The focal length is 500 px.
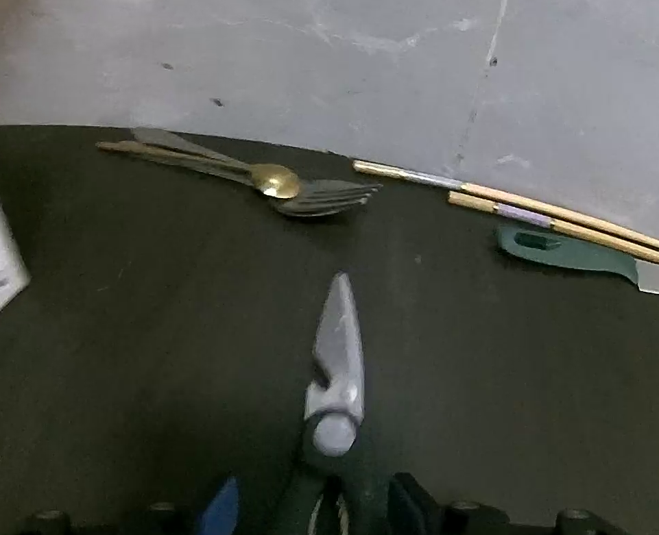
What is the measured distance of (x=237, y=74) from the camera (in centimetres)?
29.0

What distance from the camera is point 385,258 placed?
25.8 cm

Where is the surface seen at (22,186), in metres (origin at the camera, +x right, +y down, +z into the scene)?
(-0.186, -0.057, 0.279)

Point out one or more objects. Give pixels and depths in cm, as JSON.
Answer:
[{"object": "gold spoon", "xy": [278, 181], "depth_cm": 27.7}, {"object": "fork", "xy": [326, 201], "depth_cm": 27.5}, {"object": "green-handled knife", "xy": [579, 256], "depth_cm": 27.1}, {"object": "black table", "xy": [99, 331], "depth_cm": 21.3}]

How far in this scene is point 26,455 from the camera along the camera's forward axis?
0.559 ft

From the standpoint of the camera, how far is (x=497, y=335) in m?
0.233

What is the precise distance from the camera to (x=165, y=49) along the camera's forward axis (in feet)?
0.924

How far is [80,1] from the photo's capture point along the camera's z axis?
0.258 meters

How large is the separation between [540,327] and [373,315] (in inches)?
3.29

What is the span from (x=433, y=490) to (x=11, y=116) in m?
0.369

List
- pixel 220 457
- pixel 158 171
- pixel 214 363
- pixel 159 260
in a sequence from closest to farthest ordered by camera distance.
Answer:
pixel 220 457
pixel 214 363
pixel 159 260
pixel 158 171

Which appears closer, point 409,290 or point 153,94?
point 409,290

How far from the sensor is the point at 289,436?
0.623ft

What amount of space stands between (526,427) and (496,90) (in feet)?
0.593

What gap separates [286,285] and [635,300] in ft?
0.642

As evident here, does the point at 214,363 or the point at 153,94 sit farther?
the point at 153,94

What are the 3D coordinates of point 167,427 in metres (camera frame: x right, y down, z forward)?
(-0.063, 0.060, 0.186)

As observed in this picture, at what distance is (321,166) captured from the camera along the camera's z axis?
30.6cm
